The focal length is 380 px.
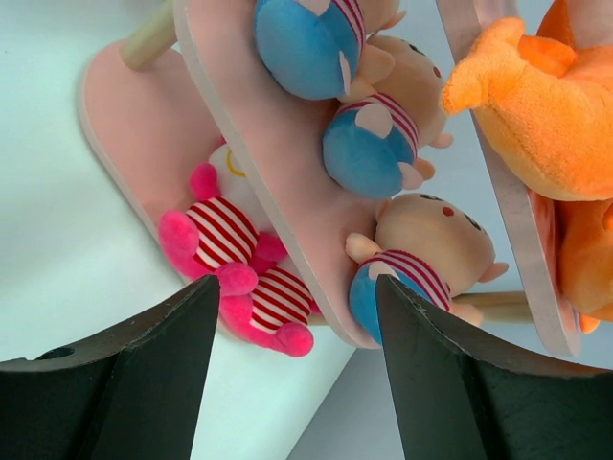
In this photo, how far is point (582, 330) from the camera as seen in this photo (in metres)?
0.280

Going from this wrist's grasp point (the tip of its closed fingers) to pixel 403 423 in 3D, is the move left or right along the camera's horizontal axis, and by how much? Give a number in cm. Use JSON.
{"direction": "right", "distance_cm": 3.3}

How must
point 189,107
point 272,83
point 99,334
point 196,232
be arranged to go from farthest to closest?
point 189,107 → point 196,232 → point 272,83 → point 99,334

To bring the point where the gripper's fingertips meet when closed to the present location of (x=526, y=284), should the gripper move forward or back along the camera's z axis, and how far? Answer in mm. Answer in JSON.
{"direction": "forward", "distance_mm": 76}

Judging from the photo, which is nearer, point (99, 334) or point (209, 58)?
point (99, 334)

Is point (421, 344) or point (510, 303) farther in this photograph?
point (510, 303)

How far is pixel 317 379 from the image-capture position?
0.592 m

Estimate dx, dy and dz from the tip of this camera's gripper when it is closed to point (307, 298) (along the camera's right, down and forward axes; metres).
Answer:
(0.006, 0.056, 0.287)

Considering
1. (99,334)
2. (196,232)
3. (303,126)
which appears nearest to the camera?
(99,334)

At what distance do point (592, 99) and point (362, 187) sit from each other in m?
0.186

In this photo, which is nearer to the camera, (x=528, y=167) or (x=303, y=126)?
(x=528, y=167)

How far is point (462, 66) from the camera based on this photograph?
0.147 meters

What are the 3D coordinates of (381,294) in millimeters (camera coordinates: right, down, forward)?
(28, 23, 142)

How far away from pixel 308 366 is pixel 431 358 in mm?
523

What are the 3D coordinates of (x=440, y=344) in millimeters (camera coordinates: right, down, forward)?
(30, 25, 84)

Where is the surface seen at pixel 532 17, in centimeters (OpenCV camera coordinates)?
(30.0, -28.6, 49.2)

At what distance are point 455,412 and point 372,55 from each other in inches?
11.37

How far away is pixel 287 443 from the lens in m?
0.523

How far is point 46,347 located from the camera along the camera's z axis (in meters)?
0.319

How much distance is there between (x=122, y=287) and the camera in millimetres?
375

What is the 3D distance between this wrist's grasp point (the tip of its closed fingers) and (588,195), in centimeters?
13.8

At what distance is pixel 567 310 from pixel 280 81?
26.2 cm

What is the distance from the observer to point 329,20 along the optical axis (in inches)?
9.75

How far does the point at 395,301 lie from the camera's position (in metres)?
0.122

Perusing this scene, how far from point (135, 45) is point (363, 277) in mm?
314

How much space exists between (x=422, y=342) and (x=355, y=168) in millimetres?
231

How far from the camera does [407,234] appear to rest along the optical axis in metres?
0.341
